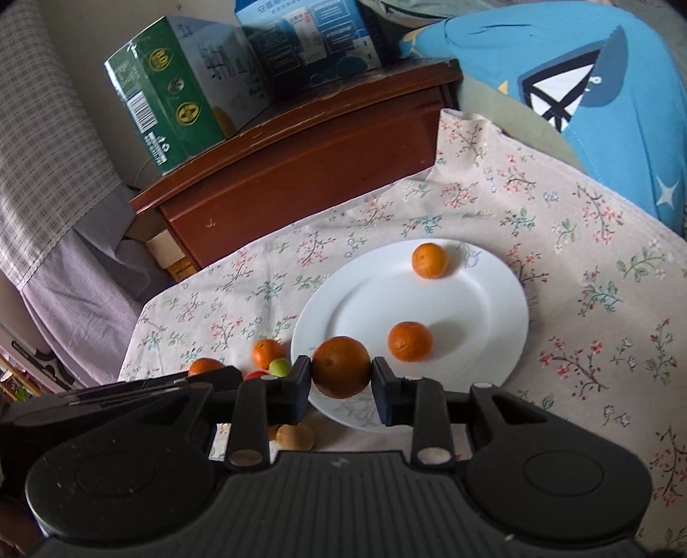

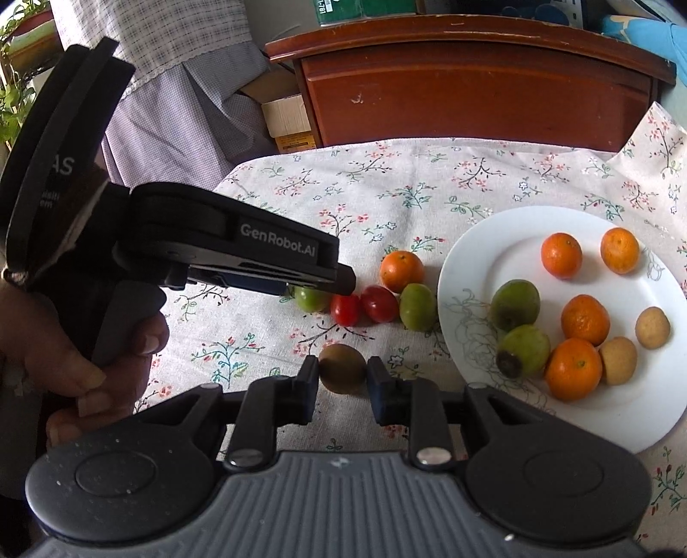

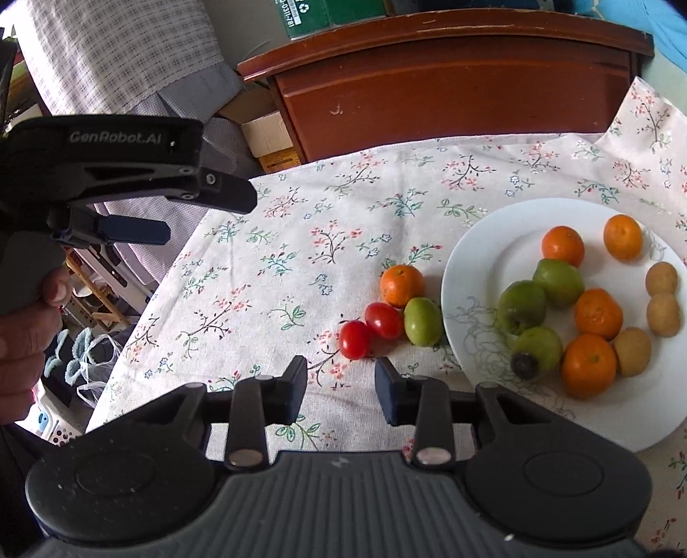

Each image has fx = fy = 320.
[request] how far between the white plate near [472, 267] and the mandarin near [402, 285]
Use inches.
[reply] 2.1 inches
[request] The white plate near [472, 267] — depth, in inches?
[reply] 8.0 inches
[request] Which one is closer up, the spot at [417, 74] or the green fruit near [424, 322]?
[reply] the green fruit near [424, 322]
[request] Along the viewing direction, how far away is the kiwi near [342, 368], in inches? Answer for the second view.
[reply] 5.2 inches
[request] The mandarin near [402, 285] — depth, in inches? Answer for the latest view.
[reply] 7.8 inches
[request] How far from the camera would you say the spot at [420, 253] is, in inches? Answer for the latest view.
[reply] 9.6 inches
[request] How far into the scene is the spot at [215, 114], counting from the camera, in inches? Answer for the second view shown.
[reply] 18.8 inches
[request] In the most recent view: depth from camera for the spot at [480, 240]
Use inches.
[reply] 8.5 inches
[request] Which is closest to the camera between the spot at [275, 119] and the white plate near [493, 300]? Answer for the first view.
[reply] the white plate near [493, 300]
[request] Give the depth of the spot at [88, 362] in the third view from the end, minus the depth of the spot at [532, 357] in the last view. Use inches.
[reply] 16.7 inches
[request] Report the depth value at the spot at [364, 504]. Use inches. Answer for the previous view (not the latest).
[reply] 1.8 inches
